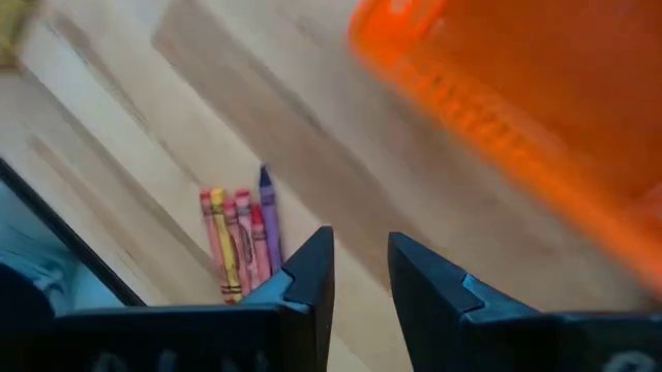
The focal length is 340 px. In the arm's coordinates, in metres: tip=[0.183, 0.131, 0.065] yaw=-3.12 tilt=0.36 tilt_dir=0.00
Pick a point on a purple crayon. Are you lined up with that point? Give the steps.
Purple crayon: pixel (267, 192)
Spot straight below the gripper: (408, 174)
Gap right in the image ≈ -0.083 m
Gap up in the image ≈ -0.019 m
Image right, in the arm's axes = (cos(yaw), sin(yaw)) = (cos(-3.12), sin(-3.12)) = (-1.000, -0.022)
Image up, in the arm's axes = (-sin(yaw), cos(yaw)) = (0.022, -1.000)
Move = gap right × image right + gap up × image up = -0.083 × (-1.000, -0.022) + (-0.019) × (0.022, -1.000) = (0.083, 0.021) m
Goal = tip + move = (0.183, 0.131) + (0.083, 0.021) = (0.266, 0.152) m
Length of the move = √(0.083² + 0.021²) = 0.086 m
Lined up (within 0.02 m)? 0.086 ≥ 0.02, so no
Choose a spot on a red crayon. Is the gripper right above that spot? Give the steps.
Red crayon: pixel (256, 215)
Spot straight below the gripper: (408, 174)
Gap right in the image ≈ -0.091 m
Gap up in the image ≈ -0.035 m
Image right, in the arm's axes = (cos(yaw), sin(yaw)) = (cos(-3.12), sin(-3.12)) = (-1.000, -0.022)
Image up, in the arm's axes = (-sin(yaw), cos(yaw)) = (0.022, -1.000)
Move = gap right × image right + gap up × image up = -0.091 × (-1.000, -0.022) + (-0.035) × (0.022, -1.000) = (0.090, 0.037) m
Goal = tip + move = (0.183, 0.131) + (0.090, 0.037) = (0.273, 0.168) m
Length of the move = √(0.090² + 0.037²) = 0.097 m
Lined up (within 0.02 m)? 0.097 ≥ 0.02, so no
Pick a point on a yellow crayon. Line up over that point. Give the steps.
Yellow crayon: pixel (229, 248)
Spot straight below the gripper: (408, 174)
Gap right in the image ≈ -0.111 m
Gap up in the image ≈ -0.061 m
Image right, in the arm's axes = (cos(yaw), sin(yaw)) = (cos(-3.12), sin(-3.12)) = (-1.000, -0.022)
Image up, in the arm's axes = (-sin(yaw), cos(yaw)) = (0.022, -1.000)
Move = gap right × image right + gap up × image up = -0.111 × (-1.000, -0.022) + (-0.061) × (0.022, -1.000) = (0.110, 0.063) m
Goal = tip + move = (0.183, 0.131) + (0.110, 0.063) = (0.293, 0.194) m
Length of the move = √(0.110² + 0.063²) = 0.127 m
Already lined up (within 0.02 m)? 0.127 ≥ 0.02, so no
